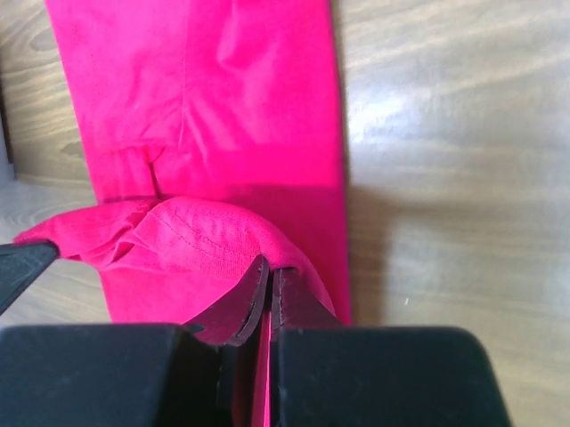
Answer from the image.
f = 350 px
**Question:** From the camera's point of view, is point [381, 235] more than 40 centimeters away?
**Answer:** no

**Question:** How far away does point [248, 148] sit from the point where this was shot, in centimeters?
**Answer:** In this image, the depth of point [248, 148] is roughly 19.6 centimeters.

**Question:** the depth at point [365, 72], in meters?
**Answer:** In this image, the depth of point [365, 72] is roughly 0.165 meters.

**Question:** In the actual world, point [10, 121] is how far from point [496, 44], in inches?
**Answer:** The straight-line distance between point [10, 121] and point [496, 44] is 16.9 inches.

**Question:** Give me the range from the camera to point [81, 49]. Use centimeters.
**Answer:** The distance between the lens and point [81, 49] is 24.2 centimeters.

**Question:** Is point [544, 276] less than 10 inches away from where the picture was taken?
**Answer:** yes

